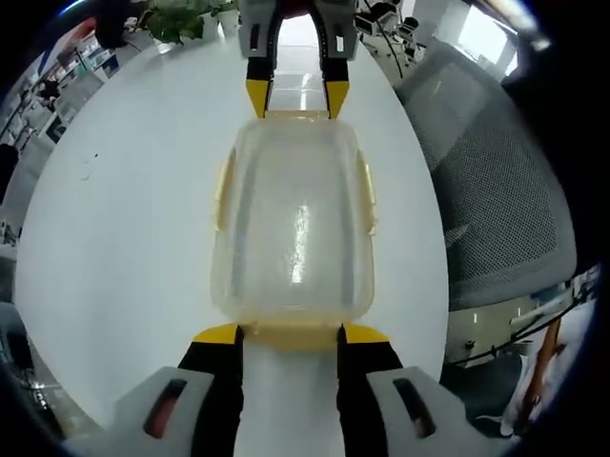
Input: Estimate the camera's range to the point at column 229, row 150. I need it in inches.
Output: 8.9
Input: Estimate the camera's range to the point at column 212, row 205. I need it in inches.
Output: 7.9
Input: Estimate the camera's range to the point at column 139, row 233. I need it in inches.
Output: 7.3
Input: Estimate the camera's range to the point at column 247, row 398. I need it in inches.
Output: 5.4
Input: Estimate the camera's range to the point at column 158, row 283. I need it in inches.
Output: 6.7
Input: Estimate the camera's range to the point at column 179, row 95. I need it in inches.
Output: 11.1
